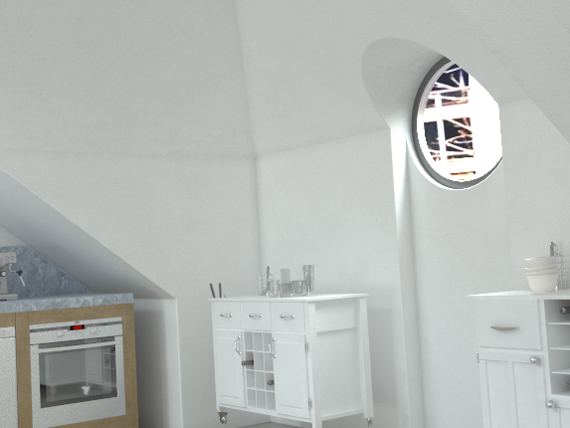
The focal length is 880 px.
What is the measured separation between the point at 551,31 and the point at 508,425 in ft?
7.31

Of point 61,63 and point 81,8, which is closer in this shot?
point 81,8

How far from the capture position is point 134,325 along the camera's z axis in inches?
249

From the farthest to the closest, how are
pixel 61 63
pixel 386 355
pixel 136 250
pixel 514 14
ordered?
pixel 136 250 > pixel 386 355 > pixel 61 63 > pixel 514 14

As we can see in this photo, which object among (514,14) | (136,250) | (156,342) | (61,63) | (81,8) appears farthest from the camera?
(156,342)

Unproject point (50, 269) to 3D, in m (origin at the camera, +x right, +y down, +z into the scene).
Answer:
(-1.73, 0.41, 6.47)

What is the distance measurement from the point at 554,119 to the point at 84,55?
3.17m

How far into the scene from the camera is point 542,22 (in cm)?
228

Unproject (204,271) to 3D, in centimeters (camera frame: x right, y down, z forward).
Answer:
(-55, 39, 602)

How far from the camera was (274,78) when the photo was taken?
547 cm

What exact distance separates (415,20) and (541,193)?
107 cm

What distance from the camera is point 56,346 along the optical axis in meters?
5.50

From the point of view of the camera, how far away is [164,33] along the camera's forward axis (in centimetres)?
508

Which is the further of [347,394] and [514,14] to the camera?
[347,394]

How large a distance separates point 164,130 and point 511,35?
364 cm

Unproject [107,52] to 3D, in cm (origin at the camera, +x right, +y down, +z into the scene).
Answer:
(-102, -94, 506)

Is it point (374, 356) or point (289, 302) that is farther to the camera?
point (374, 356)

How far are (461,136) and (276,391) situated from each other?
1485 inches

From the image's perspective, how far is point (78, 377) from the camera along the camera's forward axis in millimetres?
5569

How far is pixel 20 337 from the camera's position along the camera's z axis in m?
5.36

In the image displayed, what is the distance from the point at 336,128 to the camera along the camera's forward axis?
5551mm

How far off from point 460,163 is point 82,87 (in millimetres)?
37660

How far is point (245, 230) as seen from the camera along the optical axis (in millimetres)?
6247
